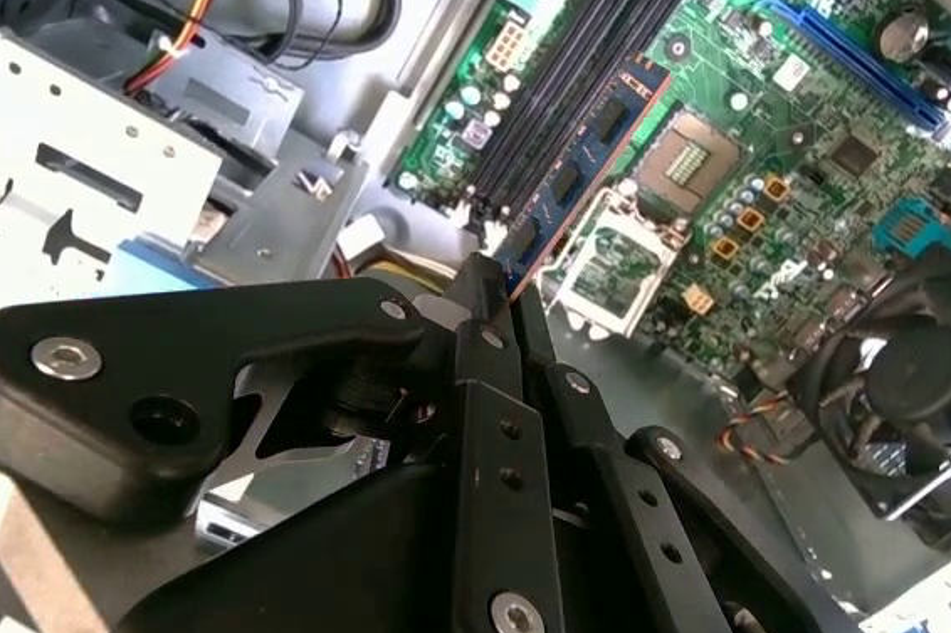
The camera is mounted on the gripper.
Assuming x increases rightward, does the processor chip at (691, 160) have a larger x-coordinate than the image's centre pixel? yes
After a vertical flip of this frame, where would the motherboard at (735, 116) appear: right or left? right
